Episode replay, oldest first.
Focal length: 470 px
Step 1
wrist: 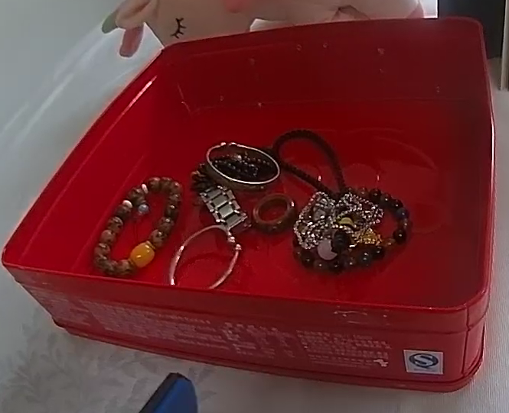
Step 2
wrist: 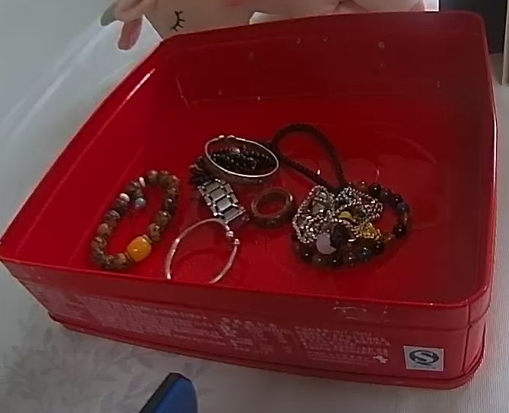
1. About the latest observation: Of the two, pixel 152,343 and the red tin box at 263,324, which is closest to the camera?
red tin box at 263,324
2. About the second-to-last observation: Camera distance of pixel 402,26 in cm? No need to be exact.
29
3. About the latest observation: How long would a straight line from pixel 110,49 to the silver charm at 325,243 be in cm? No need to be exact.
50
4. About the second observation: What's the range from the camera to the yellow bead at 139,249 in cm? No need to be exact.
28
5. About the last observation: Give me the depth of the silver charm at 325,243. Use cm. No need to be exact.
23
